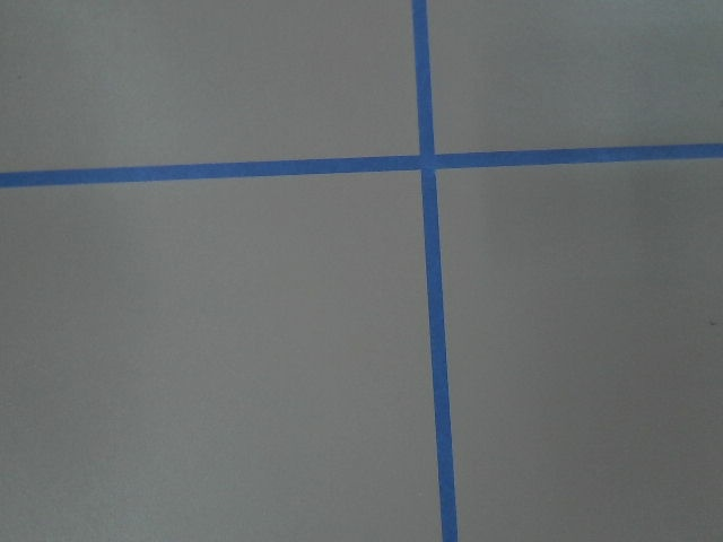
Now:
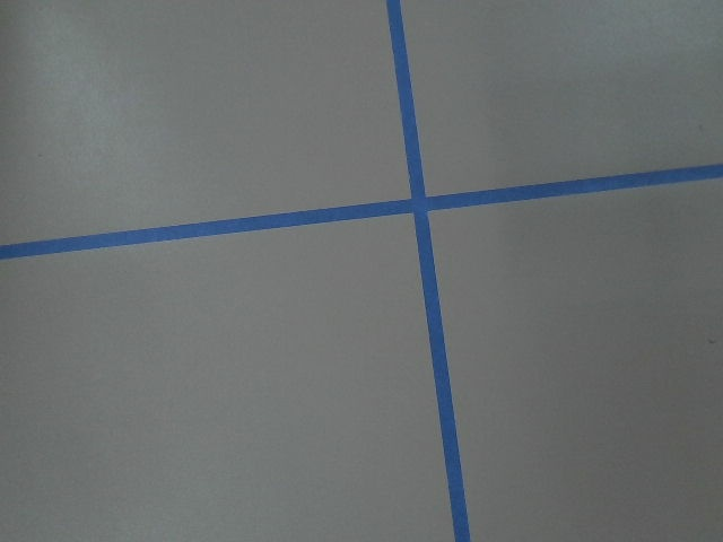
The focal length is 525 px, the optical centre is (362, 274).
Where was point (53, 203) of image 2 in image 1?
[31, 131]
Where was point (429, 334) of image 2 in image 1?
[429, 298]
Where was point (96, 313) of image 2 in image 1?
[74, 253]
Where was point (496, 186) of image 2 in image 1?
[508, 149]
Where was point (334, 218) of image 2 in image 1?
[337, 170]
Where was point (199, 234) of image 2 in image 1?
[190, 176]
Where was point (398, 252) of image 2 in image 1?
[401, 210]
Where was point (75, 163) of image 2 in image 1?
[56, 88]
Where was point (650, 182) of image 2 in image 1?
[664, 156]
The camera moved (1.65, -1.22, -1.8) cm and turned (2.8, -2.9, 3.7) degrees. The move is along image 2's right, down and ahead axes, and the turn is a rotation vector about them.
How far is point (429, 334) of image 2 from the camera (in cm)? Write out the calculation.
Match in image 1: (429, 298)
Lens distortion: small
Without the rotation = (429, 298) rotated by (-2.8, 2.9, -3.7) degrees = (459, 319)
Disparity in x = 459 - 429 = 30 px
Pixels from centre = 459 - 362 = 97 px
Depth = (focal length × move right - pixels from centre × move ahead) / disparity = (525 × 1.65 - 97 × (-1.8)) / 30 = (866.25 - (-174.6)) / 30 = 1040.85 / 30 = 34.7 cm
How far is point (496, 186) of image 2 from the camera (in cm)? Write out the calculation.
Match in image 1: (508, 149)
Lens distortion: small
Without the rotation = (508, 149) rotated by (-2.8, 2.9, -3.7) degrees = (528, 164)
Disparity in x = 528 - 496 = 32 px
Pixels from centre = 528 - 362 = 166 px
Depth = (focal length × move right - pixels from centre × move ahead) / disparity = (525 × 1.65 - 166 × (-1.8)) / 32 = (866.25 - (-298.8)) / 32 = 1165.05 / 32 = 36.4 cm
